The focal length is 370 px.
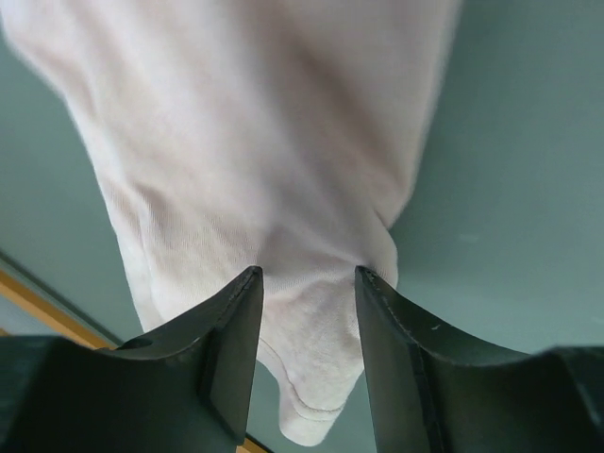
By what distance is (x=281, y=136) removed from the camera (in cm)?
12.1

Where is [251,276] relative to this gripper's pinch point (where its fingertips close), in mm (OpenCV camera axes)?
(-20, -2, -22)

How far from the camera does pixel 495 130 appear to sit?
0.099 meters

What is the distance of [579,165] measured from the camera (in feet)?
0.313

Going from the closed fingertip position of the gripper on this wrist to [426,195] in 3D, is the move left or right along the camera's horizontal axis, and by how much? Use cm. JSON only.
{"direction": "right", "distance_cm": 3.8}

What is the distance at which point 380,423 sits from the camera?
0.325 ft

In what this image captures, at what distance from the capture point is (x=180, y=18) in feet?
0.366

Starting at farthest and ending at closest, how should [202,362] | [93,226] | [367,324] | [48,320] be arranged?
[48,320] → [93,226] → [367,324] → [202,362]

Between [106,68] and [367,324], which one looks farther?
[106,68]

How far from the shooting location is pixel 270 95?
0.378 feet

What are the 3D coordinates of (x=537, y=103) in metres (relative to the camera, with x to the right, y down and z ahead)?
(0.058, -0.031, 0.091)

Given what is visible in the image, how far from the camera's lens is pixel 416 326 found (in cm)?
8.5

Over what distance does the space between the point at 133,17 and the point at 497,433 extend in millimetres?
146

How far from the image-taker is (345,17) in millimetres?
94

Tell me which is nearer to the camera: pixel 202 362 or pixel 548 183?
pixel 202 362

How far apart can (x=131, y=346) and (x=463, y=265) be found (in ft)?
0.349

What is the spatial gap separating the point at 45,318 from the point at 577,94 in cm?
37.5

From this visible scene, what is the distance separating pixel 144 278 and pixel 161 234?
4.1 centimetres

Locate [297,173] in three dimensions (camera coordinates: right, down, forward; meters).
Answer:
(-0.003, -0.019, 0.127)

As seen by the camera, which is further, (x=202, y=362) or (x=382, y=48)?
(x=382, y=48)

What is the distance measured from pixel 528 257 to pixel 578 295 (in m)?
0.021

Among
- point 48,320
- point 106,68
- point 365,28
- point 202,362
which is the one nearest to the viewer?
point 202,362

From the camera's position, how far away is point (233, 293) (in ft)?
0.361

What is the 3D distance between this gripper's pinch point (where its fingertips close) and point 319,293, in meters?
0.011

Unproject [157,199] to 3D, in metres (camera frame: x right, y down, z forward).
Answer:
(-0.069, -0.013, 0.169)

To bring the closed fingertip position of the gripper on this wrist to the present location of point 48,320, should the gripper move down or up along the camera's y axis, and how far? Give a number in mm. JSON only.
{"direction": "down", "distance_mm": 59}
